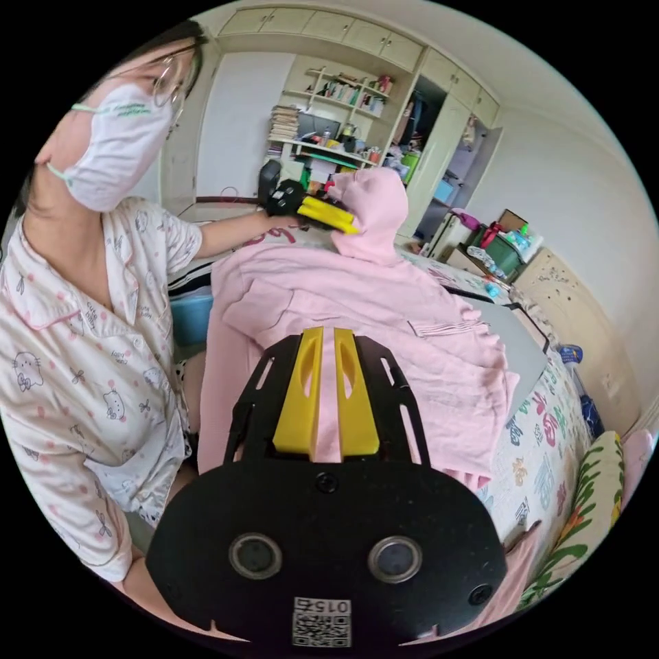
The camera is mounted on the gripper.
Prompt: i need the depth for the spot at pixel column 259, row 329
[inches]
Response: 12.5

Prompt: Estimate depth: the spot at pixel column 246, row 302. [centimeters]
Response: 34.8

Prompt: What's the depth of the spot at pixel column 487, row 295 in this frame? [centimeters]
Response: 105.5

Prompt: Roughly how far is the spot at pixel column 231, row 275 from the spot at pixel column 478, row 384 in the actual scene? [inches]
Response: 25.1

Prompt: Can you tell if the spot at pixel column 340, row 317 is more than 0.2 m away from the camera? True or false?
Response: True

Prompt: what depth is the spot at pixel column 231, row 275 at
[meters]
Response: 0.398

